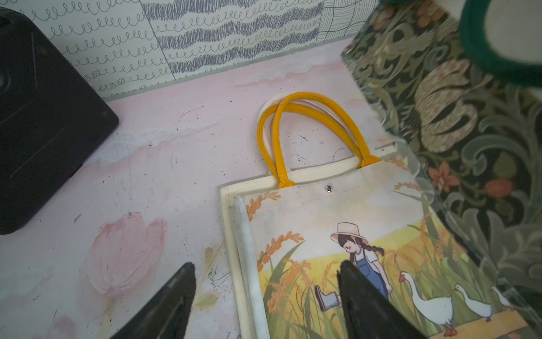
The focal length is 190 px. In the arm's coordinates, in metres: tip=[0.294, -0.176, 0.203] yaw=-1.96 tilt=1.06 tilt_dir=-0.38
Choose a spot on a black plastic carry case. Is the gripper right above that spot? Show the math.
Black plastic carry case: at (44, 117)
Going straight down, the gripper lands at: (270, 290)
Gap right in the picture ~ -0.326 m
Gap up in the picture ~ 0.197 m
Picture right, in the arm's axes = (cos(yaw), sin(yaw)) = (cos(-1.96), sin(-1.96)) = (-0.379, -0.925)
Picture up, in the arm's axes = (-sin(yaw), cos(yaw)) = (0.925, -0.379)
Move = gap right * picture right + gap up * picture up = -0.326 * (-0.379, -0.925) + 0.197 * (0.925, -0.379) = (0.306, 0.227) m
Goal = tip + move = (0.294, -0.176) + (0.306, 0.227) = (0.600, 0.051) m
Length of the move = sqrt(0.306**2 + 0.227**2) = 0.381 m
Lined up (within 0.02 m)? 0.381 >= 0.02, so no
